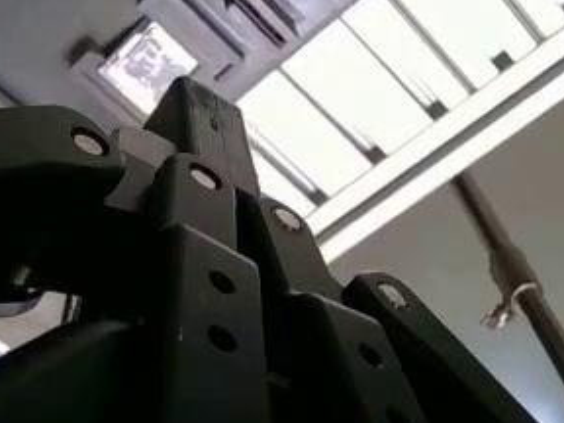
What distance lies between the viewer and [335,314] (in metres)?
0.099

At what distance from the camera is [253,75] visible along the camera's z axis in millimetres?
379

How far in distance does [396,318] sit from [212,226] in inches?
1.14

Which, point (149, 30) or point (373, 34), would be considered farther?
point (373, 34)

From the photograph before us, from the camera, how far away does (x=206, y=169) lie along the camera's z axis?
0.403 feet

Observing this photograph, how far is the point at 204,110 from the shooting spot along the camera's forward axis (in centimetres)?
14.4

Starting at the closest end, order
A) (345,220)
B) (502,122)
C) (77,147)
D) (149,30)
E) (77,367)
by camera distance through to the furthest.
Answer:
(77,367) → (77,147) → (149,30) → (502,122) → (345,220)

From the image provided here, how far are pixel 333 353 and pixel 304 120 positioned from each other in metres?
0.321

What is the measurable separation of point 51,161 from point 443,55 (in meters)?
0.325

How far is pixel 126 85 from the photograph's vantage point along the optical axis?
1.189 feet

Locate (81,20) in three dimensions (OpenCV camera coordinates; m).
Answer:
(-0.094, -0.089, 0.349)

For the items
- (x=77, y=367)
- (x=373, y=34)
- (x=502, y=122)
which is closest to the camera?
(x=77, y=367)

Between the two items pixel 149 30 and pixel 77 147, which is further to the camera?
pixel 149 30

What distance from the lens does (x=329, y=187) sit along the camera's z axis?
1.426 feet

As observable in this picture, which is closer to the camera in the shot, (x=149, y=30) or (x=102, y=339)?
(x=102, y=339)

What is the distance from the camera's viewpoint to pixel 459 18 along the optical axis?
384 mm

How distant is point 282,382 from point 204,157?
0.046m

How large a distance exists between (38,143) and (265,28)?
0.275m

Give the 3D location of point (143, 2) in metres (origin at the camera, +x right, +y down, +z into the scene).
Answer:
(-0.062, -0.094, 0.337)

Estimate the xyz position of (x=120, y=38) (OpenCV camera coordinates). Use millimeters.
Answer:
(-76, -82, 357)

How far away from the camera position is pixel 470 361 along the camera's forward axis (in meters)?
0.112

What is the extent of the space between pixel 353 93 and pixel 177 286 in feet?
1.067

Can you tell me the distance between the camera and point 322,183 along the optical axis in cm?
43.3
